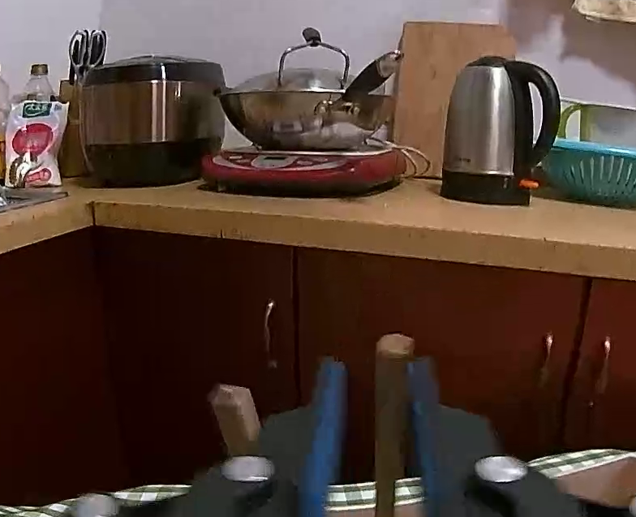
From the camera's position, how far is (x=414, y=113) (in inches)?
40.86

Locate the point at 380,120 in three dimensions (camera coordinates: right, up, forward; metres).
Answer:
(0.107, 0.244, 0.854)

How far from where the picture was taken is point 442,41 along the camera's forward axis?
0.998 metres

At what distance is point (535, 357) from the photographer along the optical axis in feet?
1.842

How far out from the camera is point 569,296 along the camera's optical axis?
0.530 metres

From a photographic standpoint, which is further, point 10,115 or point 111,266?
point 10,115

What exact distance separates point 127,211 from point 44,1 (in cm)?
90.1

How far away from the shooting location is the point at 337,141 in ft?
2.649

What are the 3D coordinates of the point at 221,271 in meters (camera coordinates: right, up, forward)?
(-0.134, -0.018, 0.681)

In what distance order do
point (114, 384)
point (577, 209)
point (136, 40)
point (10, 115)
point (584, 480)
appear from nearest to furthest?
1. point (584, 480)
2. point (577, 209)
3. point (114, 384)
4. point (10, 115)
5. point (136, 40)

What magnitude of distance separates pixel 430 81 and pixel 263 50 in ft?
1.421

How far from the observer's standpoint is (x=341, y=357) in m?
0.647

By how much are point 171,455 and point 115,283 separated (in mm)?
318

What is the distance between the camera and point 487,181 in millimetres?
716

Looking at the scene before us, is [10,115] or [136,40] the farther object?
[136,40]

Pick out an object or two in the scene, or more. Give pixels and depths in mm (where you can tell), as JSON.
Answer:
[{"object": "rice cooker", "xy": [152, 117], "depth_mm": 829}, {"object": "kettle", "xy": [492, 129], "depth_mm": 704}, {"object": "wooden counter", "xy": [456, 222], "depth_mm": 592}, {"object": "brown chopstick", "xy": [387, 474]}, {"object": "hob", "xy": [304, 170], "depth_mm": 723}]

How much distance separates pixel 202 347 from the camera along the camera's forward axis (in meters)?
0.726

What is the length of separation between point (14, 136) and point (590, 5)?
4.030 ft
